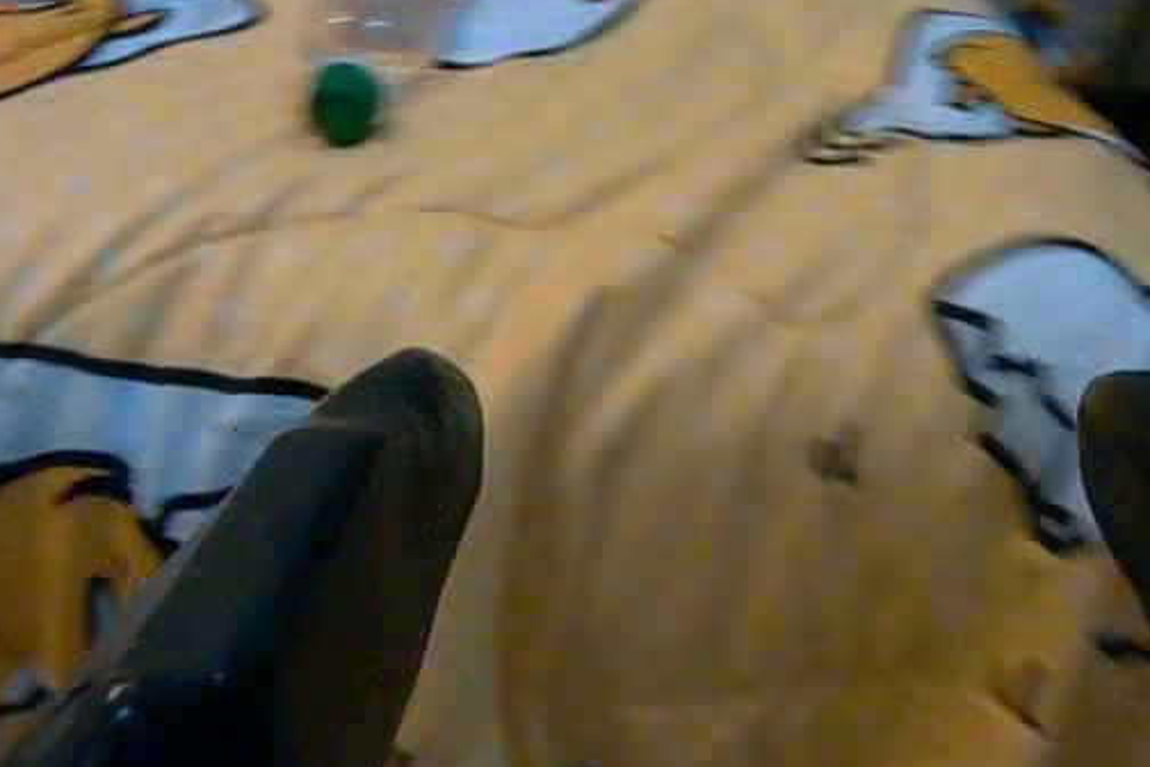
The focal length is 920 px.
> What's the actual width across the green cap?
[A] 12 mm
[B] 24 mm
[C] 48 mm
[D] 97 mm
B
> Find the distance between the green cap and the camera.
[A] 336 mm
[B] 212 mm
A
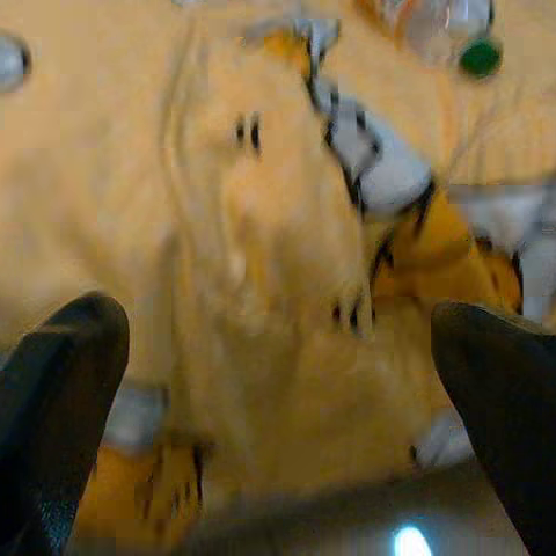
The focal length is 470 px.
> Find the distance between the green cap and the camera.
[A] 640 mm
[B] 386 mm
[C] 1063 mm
B
